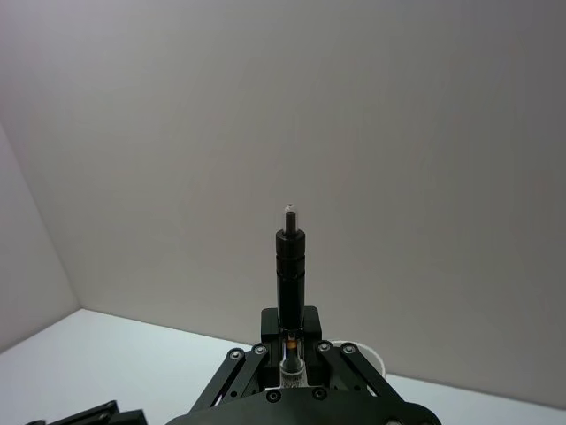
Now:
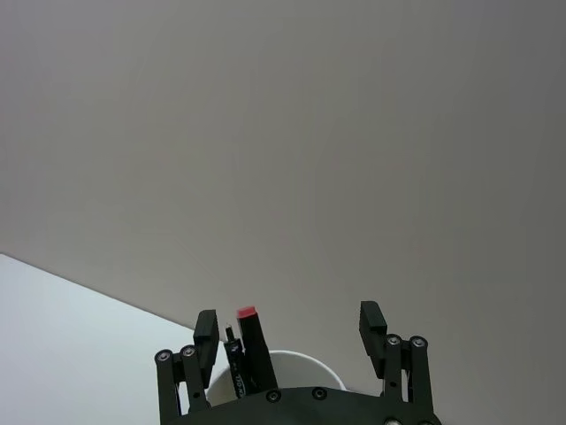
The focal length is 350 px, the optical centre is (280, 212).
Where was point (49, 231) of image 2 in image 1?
[121, 283]
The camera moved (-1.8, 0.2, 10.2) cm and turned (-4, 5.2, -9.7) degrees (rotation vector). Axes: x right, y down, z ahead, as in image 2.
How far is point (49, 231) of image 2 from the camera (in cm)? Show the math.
In image 1: (121, 283)
Lens distortion: small
Without the rotation = (121, 283) rotated by (4, -5.2, 9.7) degrees = (75, 229)
Disparity in x = 75 - 49 = 26 px
Pixels from centre = 75 - 280 = -205 px
Depth = (focal length * move right - pixels from centre * move ahead) / disparity = (350 * (-1.8) - (-205) * 10.2) / 26 = (-630 - (-2091)) / 26 = 1461 / 26 = 56.2 cm
